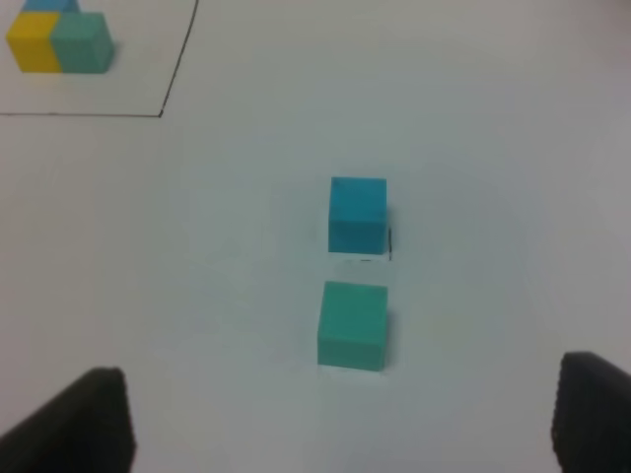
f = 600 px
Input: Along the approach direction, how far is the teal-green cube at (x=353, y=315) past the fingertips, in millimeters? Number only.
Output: 223
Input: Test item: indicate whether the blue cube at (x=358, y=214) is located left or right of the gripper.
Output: right
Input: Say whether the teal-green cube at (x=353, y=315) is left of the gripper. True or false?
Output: false
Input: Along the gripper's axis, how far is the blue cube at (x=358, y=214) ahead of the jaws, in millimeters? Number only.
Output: 290
